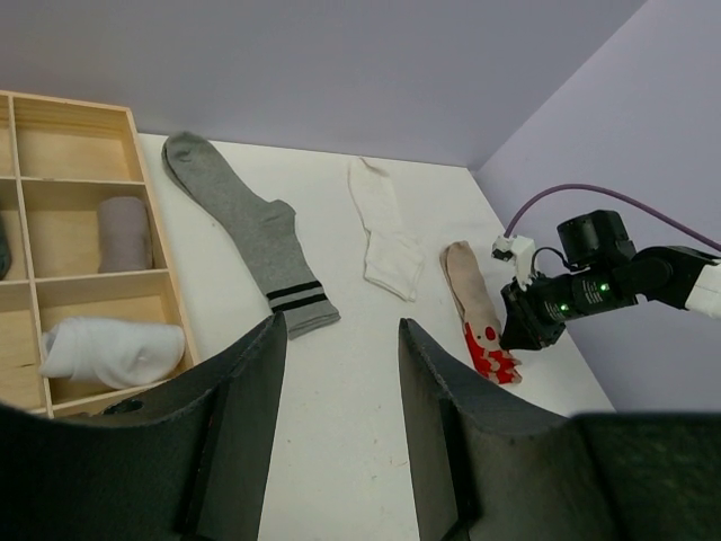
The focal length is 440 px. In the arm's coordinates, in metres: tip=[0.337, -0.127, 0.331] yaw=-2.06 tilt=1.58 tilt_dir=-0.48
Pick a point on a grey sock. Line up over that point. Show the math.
Grey sock: pixel (261, 225)
Going straight down, the gripper lands at: (162, 506)
Offset right in the picture ≈ 0.025 m
Offset up in the picture ≈ 0.325 m
Picture right, in the arm's axes = (cos(yaw), sin(yaw)) = (cos(-2.06), sin(-2.06)) = (-0.470, -0.883)
Picture up, in the arm's axes = (-sin(yaw), cos(yaw)) = (0.883, -0.470)
Move = offset right * picture right + offset up * picture up = 0.025 * (-0.470, -0.883) + 0.325 * (0.883, -0.470) = (0.275, -0.175) m
New position = tip + move = (0.337, -0.127) + (0.275, -0.175) = (0.612, -0.302) m
Distance to move = sqrt(0.275^2 + (-0.175)^2) = 0.326 m
Lined up already (within 0.02 m)? 0.326 >= 0.02, so no
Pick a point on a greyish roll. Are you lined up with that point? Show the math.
Greyish roll: pixel (124, 230)
Going straight down, the gripper lands at: (162, 506)
Offset right in the picture ≈ -0.110 m
Offset up in the picture ≈ 0.218 m
Picture right, in the arm's axes = (cos(yaw), sin(yaw)) = (cos(-2.06), sin(-2.06)) = (-0.470, -0.883)
Picture up, in the arm's axes = (-sin(yaw), cos(yaw)) = (0.883, -0.470)
Move = offset right * picture right + offset up * picture up = -0.110 * (-0.470, -0.883) + 0.218 * (0.883, -0.470) = (0.244, -0.005) m
New position = tip + move = (0.337, -0.127) + (0.244, -0.005) = (0.581, -0.132) m
Distance to move = sqrt(0.244^2 + (-0.005)^2) = 0.244 m
Lined up (within 0.02 m)? 0.244 >= 0.02, so no
